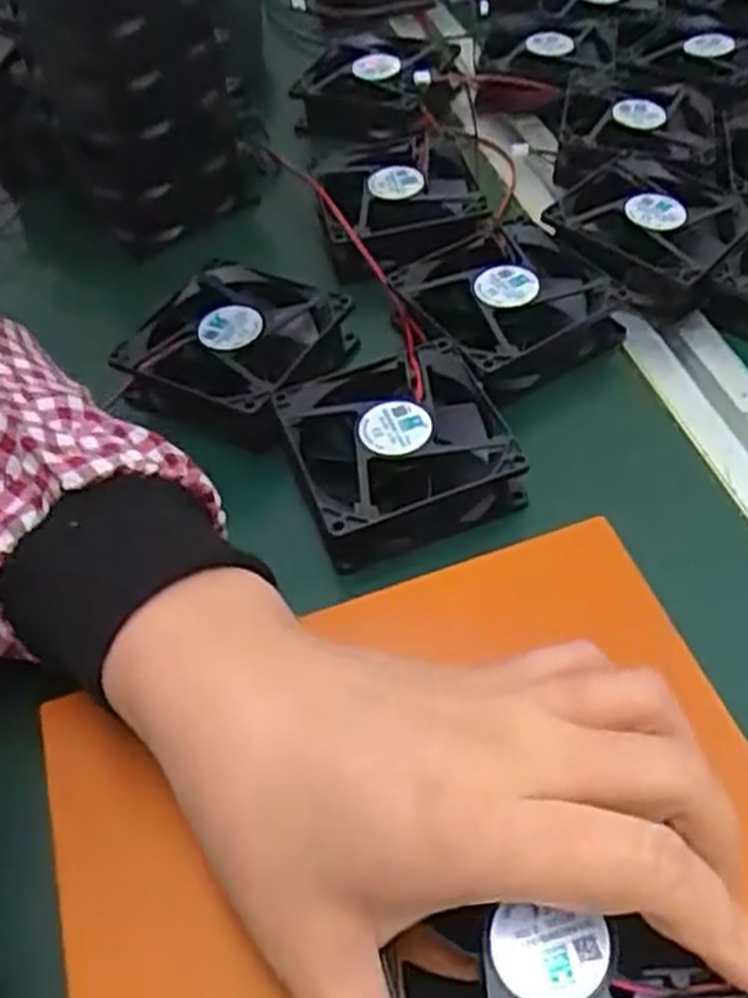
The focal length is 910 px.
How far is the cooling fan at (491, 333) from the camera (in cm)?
41.0
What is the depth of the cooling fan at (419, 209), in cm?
46.0
